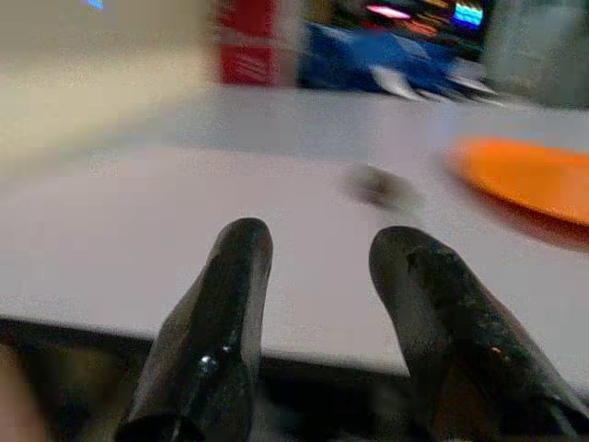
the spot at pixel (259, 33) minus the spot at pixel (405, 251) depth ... 74.4 centimeters.
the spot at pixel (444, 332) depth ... 6.2 centimeters.
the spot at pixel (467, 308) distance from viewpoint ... 6.2 centimeters.
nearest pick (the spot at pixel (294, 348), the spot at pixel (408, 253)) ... The spot at pixel (408, 253).
